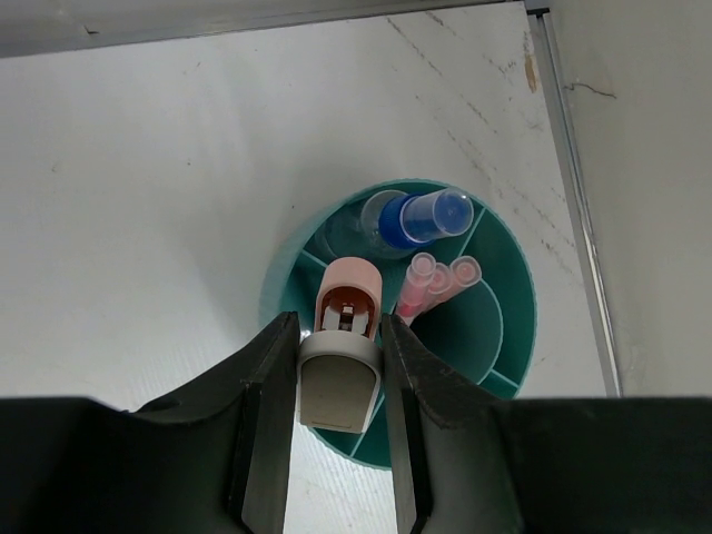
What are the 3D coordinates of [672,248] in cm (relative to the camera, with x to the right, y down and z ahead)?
(24.7, -1.9, 34.0)

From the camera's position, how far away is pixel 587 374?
38.7 cm

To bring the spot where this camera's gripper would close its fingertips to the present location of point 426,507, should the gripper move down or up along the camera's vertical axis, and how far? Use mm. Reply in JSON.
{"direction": "down", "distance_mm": 17}

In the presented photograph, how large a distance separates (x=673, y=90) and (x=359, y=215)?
10.63 inches

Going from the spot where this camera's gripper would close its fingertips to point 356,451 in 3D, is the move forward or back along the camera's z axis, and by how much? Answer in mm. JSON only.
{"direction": "forward", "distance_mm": 65}

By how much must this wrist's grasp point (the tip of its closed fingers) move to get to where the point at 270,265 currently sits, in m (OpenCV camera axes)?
(-0.052, -0.021, 0.138)

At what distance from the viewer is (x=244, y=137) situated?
0.919ft

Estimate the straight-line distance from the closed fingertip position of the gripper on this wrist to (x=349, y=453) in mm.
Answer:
93

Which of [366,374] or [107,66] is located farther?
[107,66]

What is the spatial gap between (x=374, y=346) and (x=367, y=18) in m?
0.269

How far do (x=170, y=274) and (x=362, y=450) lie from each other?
0.155 meters

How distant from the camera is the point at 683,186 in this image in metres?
0.320

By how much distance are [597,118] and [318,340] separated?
0.358 meters

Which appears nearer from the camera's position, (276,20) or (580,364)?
(276,20)

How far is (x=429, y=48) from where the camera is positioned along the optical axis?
326mm

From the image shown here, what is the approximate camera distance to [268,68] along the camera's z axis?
11.21 inches

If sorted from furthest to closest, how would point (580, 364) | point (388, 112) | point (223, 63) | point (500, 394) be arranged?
point (580, 364) → point (388, 112) → point (223, 63) → point (500, 394)

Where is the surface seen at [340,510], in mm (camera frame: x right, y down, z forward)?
(-13, 169, 309)

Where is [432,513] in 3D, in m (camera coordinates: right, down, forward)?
(0.010, 0.032, 0.058)

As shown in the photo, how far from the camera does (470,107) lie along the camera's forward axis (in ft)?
1.114

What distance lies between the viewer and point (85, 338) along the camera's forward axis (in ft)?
0.825

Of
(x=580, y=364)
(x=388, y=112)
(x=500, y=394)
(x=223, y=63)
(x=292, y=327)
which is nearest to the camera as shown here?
(x=292, y=327)

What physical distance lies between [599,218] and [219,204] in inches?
12.99

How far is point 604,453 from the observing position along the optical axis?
1.24 inches

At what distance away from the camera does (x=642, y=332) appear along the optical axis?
38.7cm

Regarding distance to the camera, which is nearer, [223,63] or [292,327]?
[292,327]

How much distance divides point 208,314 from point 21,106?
15.4cm
